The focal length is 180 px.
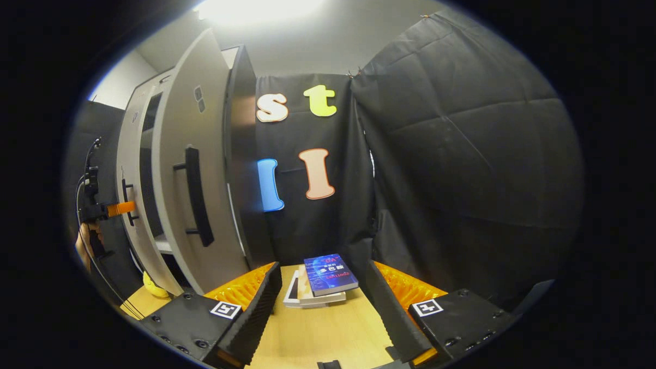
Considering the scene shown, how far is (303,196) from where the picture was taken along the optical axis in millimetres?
1023

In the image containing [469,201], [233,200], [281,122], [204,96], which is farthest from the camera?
[281,122]

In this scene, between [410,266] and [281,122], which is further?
[281,122]

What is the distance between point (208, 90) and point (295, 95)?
92.3cm

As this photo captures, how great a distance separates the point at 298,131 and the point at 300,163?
237mm

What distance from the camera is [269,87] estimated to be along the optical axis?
100.9 cm

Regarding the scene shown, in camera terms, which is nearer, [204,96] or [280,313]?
[204,96]

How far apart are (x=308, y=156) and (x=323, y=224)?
47.4 cm

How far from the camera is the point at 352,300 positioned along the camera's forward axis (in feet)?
1.761

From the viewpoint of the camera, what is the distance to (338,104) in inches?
42.94

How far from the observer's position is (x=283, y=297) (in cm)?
56.7

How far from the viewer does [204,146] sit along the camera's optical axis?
256mm

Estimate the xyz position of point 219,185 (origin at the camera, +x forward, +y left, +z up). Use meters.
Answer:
(0.323, 0.230, 0.001)

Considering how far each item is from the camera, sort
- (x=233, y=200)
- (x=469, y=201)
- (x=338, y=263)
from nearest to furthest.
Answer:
1. (x=233, y=200)
2. (x=469, y=201)
3. (x=338, y=263)

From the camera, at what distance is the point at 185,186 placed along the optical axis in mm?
188

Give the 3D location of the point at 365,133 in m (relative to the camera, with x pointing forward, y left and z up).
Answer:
(1.041, -0.236, 0.361)

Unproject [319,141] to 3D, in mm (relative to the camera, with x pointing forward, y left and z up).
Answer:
(1055, 53, 298)

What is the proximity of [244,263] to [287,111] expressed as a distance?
3.297 ft

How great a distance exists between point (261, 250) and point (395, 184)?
27.66 inches

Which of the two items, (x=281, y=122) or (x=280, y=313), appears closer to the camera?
(x=280, y=313)

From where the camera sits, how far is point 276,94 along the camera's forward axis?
1013mm

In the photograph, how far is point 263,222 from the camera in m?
0.643

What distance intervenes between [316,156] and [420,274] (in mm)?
977
